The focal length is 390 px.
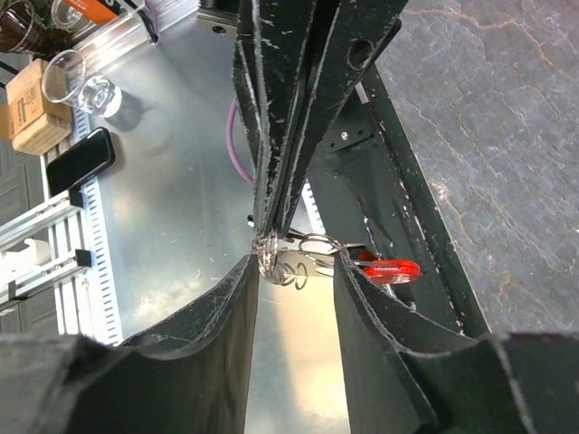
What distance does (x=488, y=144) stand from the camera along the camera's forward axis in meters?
0.456

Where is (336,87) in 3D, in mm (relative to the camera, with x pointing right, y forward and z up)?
(16, 129, 43)

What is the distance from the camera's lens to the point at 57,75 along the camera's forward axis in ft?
2.321

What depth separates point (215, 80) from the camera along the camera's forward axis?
625mm

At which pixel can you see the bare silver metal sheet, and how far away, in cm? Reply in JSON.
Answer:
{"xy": [172, 208], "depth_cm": 60.7}

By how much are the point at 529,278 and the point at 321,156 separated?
0.941 feet

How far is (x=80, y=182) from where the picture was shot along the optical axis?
679mm

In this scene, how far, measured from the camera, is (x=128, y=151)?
665 millimetres

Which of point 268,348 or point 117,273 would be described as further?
point 117,273

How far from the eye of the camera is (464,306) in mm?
439

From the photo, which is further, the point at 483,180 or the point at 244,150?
the point at 244,150

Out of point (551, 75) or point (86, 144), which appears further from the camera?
point (86, 144)

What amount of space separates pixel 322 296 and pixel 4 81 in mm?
2018

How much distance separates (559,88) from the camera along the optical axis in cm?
43.8

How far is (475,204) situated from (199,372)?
45.4cm

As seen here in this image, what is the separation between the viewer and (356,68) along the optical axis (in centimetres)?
12.6

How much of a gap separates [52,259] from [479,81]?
0.717 m

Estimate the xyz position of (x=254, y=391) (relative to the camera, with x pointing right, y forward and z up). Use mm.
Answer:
(-45, 506, -226)
